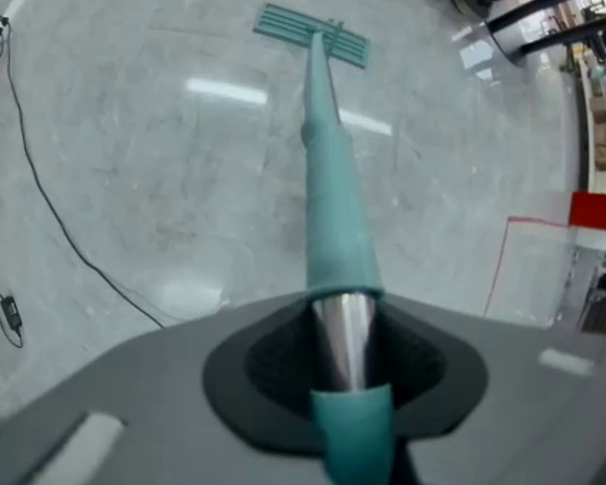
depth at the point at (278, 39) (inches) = 15.8
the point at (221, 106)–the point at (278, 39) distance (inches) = 9.4
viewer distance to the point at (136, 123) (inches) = 15.7
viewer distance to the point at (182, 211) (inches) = 19.3
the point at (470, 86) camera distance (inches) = 22.2
